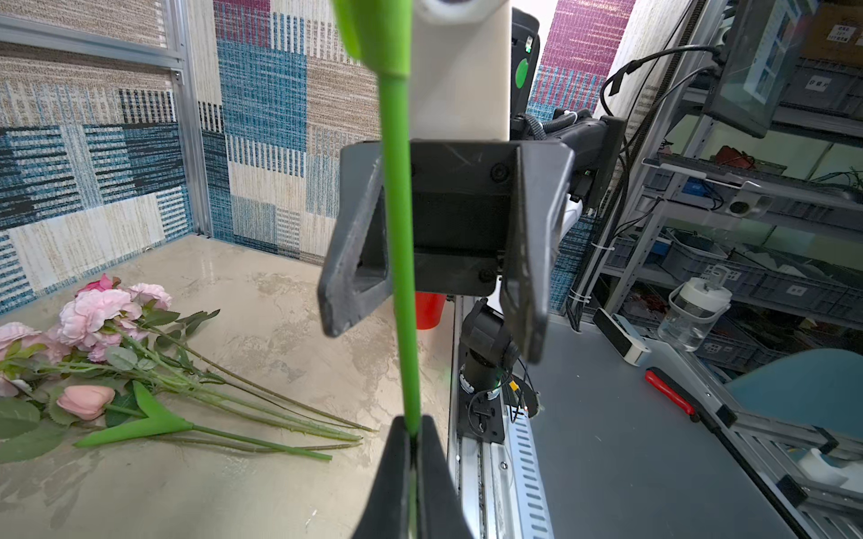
the stem near x=211, y=431 offset from the fingertips along pointing direction = 18.6cm
left or right from the gripper to the stem near x=211, y=431 = left
